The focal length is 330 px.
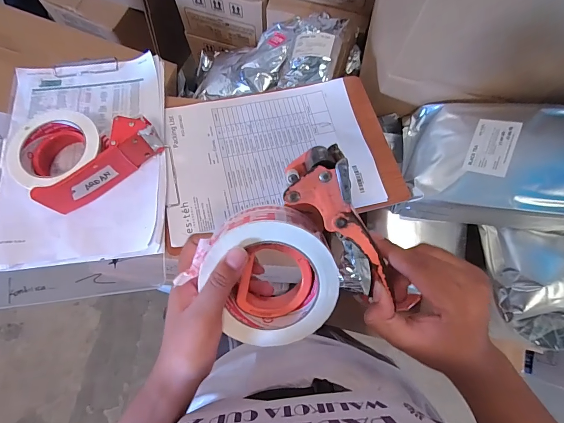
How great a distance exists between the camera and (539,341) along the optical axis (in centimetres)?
50.4

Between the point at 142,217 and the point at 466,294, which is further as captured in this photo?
the point at 142,217

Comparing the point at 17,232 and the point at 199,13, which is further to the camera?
the point at 199,13

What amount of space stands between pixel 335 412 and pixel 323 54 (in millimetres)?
587

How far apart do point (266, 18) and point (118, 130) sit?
60.3cm

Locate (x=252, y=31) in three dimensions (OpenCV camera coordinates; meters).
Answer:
(-0.081, -0.489, 0.889)

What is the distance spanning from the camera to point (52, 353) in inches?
49.03

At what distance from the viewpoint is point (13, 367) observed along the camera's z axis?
132.4 cm

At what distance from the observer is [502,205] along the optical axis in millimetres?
414

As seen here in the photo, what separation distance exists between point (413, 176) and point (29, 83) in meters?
0.579

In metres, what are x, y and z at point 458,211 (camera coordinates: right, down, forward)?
(0.242, 0.000, 0.449)

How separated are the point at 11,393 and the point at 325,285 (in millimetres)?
1694

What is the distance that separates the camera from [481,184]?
429 millimetres

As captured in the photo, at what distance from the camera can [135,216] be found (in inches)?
16.60

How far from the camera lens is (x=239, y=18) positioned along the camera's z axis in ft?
2.816

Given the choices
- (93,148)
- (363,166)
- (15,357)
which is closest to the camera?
(93,148)

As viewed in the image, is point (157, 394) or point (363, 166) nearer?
point (157, 394)

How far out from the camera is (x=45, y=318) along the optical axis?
1.246m

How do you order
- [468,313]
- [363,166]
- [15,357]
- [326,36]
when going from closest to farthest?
1. [468,313]
2. [363,166]
3. [326,36]
4. [15,357]

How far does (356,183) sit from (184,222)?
240mm

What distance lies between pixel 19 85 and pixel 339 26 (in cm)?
54.6

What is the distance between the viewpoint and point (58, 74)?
0.491 meters

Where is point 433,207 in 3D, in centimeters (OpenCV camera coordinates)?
(21.2, -0.5, 46.0)
